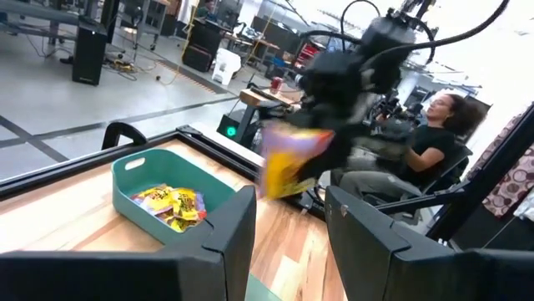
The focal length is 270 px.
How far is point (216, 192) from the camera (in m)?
0.531
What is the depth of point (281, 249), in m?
0.555
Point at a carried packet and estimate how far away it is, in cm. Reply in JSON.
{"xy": [294, 145], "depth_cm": 25.7}
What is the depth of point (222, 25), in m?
5.097
